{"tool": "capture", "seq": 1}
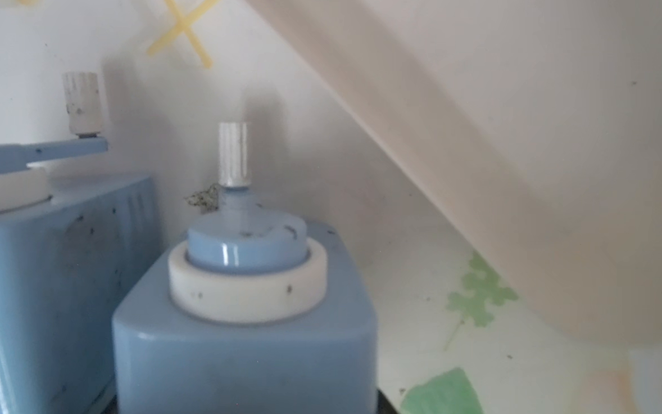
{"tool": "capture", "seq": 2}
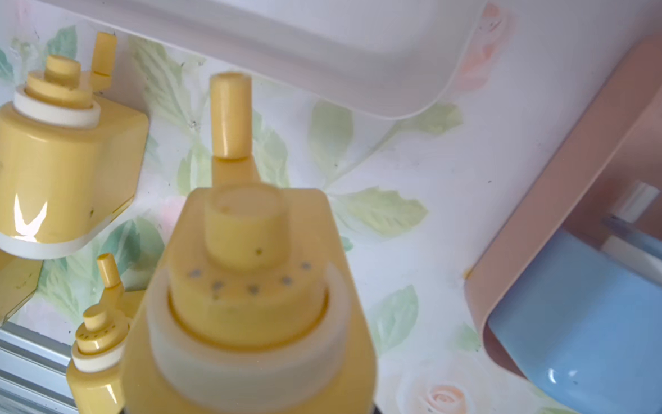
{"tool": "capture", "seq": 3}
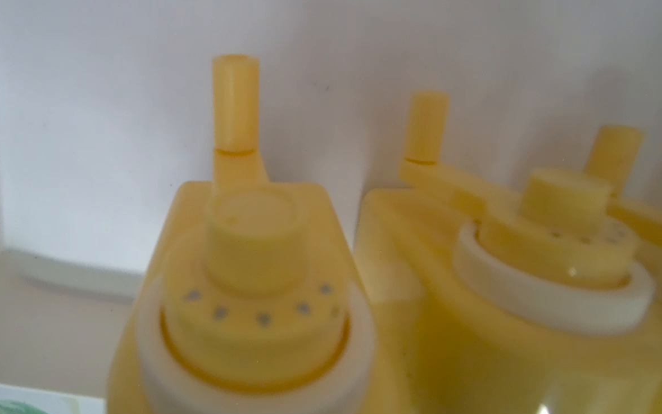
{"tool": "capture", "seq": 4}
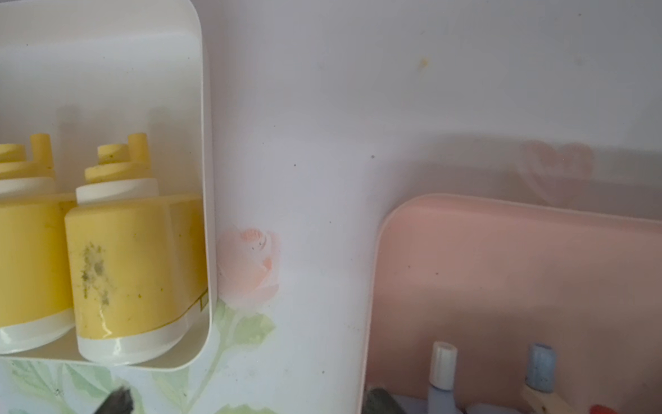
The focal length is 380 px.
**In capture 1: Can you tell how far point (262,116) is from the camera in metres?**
Approx. 0.131 meters.

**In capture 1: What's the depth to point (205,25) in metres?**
Approx. 0.122 meters.

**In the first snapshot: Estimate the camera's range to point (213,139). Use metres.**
Approx. 0.131 meters.

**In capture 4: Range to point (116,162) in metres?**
Approx. 0.152 meters.

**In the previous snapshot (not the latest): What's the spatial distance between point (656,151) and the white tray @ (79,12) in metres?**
Approx. 0.215 meters.

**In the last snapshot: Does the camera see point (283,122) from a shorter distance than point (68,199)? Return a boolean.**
False

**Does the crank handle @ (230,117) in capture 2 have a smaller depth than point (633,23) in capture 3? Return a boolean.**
True

